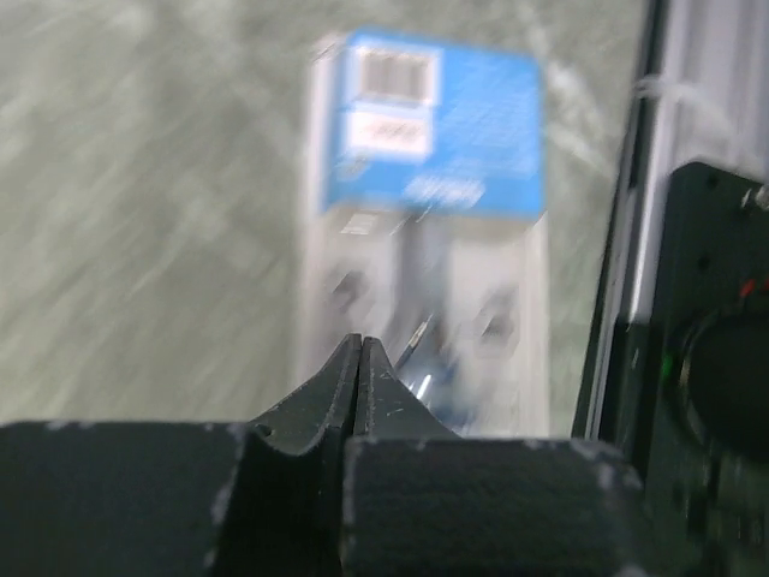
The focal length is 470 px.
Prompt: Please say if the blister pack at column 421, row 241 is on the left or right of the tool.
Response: right

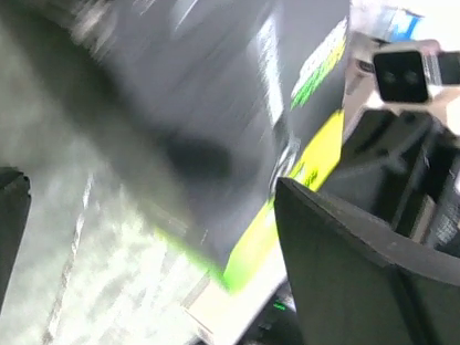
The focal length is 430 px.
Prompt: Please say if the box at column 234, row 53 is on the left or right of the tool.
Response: right

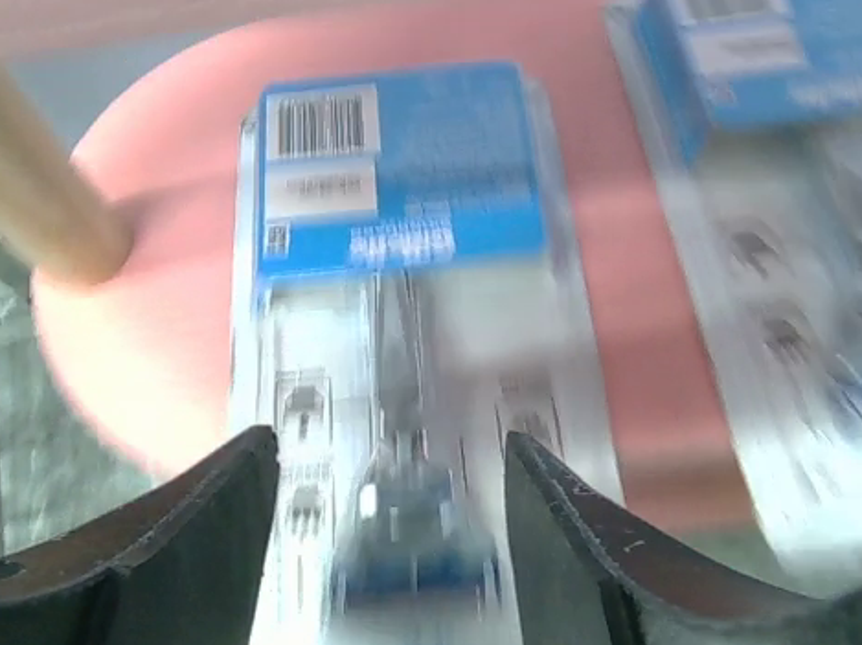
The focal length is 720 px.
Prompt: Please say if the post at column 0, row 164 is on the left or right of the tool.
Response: left

